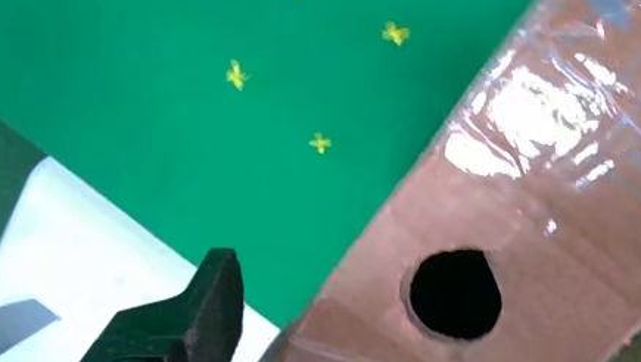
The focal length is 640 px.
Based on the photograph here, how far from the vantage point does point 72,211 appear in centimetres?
44.7

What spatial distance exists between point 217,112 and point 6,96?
0.473ft

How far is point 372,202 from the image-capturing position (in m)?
0.363

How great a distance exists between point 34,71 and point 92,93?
0.040m

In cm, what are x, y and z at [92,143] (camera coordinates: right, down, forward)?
(-13.8, -2.2, 41.8)

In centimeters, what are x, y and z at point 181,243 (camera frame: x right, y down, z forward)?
(-8.6, 4.0, 41.8)

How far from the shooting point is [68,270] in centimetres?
46.6

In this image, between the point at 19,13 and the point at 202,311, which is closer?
the point at 202,311

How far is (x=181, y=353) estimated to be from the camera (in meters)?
0.115

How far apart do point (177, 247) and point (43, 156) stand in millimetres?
108

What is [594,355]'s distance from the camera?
0.354 feet

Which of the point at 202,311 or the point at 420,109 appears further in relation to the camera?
the point at 420,109

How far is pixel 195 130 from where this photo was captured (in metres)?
0.390

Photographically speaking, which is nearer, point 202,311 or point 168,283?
point 202,311

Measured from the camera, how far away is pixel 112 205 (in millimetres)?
435

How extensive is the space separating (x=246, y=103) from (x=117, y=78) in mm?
83

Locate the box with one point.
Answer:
[601,208]

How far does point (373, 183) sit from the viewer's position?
1.179 ft
